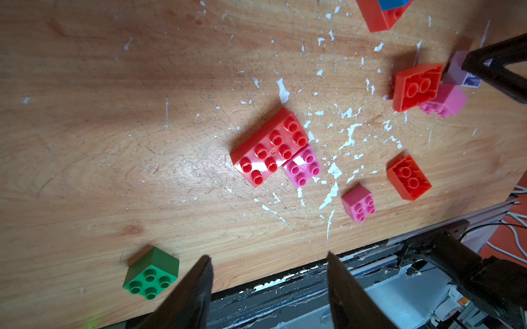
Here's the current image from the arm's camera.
Will moving the gripper forward by 0.064 m overshoot the pink brick at column 357, row 201 at the fingertips? True or false?
false
From the camera's view, does the gripper sit left or right of the pink brick at column 357, row 201?
left
If the goal is alignment with the small green studded plastic brick at column 152, row 273, is the correct sideways move for the gripper right or left?
left
In the photo, which way is toward the small green studded plastic brick at column 152, row 273 for the gripper, vertically speaking?
down
